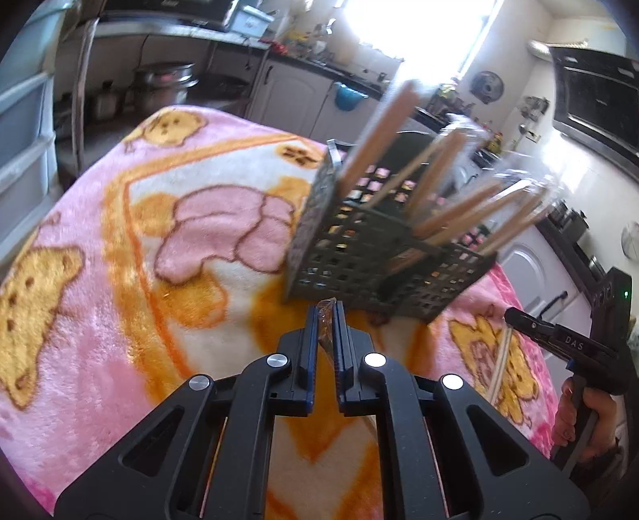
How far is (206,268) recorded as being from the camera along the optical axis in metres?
0.20

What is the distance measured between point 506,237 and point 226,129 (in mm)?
492

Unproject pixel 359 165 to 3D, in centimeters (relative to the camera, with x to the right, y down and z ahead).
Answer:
(2.1, -5.1, 12.7)

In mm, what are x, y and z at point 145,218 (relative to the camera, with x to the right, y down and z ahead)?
(-177, -41, 207)

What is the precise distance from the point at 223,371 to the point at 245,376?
0.10 meters

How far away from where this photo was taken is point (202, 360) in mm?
150

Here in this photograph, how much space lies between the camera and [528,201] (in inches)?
6.28

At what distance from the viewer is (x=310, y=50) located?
1.26m

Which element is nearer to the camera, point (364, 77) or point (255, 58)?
point (255, 58)

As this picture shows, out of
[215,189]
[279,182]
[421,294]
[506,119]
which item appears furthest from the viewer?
[506,119]

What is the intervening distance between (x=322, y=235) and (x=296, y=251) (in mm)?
48

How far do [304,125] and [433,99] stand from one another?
3.535ft

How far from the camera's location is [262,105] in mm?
1291

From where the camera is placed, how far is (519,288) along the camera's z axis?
609mm

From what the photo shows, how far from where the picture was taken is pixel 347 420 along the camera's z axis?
157mm

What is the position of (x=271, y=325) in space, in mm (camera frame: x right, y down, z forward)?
(-38, 52, 192)

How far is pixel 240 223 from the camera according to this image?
256mm

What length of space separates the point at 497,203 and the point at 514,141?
75.09 inches

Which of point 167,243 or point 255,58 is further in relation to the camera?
point 255,58

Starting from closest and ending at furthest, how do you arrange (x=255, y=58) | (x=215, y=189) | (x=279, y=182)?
(x=215, y=189)
(x=279, y=182)
(x=255, y=58)

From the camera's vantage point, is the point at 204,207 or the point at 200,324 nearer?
the point at 200,324

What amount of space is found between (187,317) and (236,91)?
135.3 cm

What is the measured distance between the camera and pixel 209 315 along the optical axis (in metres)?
0.17
